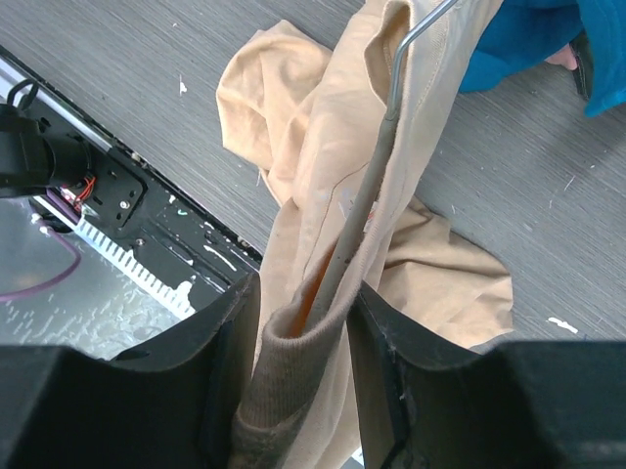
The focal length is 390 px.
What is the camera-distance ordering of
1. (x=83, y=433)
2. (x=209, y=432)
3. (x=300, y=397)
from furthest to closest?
(x=300, y=397), (x=209, y=432), (x=83, y=433)

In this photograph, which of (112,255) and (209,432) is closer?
(209,432)

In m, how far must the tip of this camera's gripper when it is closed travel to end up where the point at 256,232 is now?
0.315

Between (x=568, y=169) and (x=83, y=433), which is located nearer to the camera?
(x=83, y=433)

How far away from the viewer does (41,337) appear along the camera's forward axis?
542mm

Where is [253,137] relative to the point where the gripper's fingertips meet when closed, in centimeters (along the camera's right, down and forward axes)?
(-5.7, -12.9, 26.9)

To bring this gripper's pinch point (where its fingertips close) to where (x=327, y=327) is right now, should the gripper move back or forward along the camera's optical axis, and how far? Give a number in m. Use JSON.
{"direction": "back", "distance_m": 0.044}

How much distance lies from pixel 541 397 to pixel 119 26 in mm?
551

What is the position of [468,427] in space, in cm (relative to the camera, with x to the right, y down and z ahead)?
(1.9, 2.2, 4.4)

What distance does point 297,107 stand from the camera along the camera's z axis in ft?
1.265

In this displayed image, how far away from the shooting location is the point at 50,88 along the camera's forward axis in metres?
0.480

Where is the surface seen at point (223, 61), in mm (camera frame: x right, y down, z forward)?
(-96, -202, 433)

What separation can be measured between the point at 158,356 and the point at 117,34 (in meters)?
0.504

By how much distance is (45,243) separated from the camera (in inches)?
20.34

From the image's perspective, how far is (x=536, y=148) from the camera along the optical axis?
386 mm

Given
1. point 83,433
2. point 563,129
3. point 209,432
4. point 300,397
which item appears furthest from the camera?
point 563,129

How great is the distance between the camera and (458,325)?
16.58 inches

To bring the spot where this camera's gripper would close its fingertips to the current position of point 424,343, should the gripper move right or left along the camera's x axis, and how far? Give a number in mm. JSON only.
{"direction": "right", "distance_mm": 27}

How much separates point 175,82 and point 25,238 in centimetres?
30.5

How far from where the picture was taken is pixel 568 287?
1.320 feet

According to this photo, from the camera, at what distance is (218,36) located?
0.430 metres

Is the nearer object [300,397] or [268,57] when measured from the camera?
[300,397]

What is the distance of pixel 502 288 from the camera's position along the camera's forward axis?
40.2 centimetres

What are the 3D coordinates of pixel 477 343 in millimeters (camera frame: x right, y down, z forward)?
(189, 116, 425)

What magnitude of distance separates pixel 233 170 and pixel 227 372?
1.276 ft

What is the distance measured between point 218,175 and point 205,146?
0.123 ft

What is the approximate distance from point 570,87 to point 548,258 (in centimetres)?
17.2
